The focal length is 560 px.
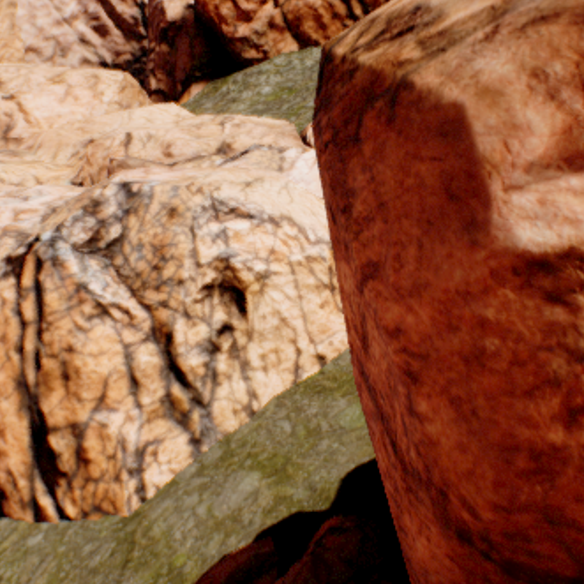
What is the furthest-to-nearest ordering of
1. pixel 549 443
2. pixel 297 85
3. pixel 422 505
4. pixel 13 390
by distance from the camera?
pixel 297 85 > pixel 13 390 > pixel 422 505 > pixel 549 443

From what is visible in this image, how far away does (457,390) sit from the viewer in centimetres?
227

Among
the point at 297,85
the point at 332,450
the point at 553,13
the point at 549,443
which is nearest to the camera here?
the point at 553,13

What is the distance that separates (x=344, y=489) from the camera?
1285 centimetres

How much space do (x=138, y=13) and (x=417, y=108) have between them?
80.4 m

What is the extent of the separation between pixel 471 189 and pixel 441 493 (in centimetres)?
138

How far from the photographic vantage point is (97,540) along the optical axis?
50.2 feet

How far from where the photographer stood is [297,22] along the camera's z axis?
50.9m

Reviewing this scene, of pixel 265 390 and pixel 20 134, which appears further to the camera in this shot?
pixel 20 134

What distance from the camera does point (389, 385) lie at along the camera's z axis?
2978 millimetres

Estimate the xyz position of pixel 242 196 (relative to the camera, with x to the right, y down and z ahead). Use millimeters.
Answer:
(-1537, -3115, 17723)

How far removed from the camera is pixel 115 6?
71.8 meters

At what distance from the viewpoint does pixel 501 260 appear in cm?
193

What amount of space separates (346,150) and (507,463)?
1.62 metres

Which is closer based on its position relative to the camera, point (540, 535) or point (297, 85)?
point (540, 535)

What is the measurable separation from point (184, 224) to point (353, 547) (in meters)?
10.1

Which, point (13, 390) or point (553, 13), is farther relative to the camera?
point (13, 390)

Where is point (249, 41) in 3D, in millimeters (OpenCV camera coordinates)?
(-4131, -24866, 53007)

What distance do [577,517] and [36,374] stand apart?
56.2 ft

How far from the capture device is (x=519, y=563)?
2324mm

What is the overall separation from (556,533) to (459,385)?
0.61m

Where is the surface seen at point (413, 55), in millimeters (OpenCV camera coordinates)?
(544, -1058, 2372)

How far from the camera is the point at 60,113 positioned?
47.4 m
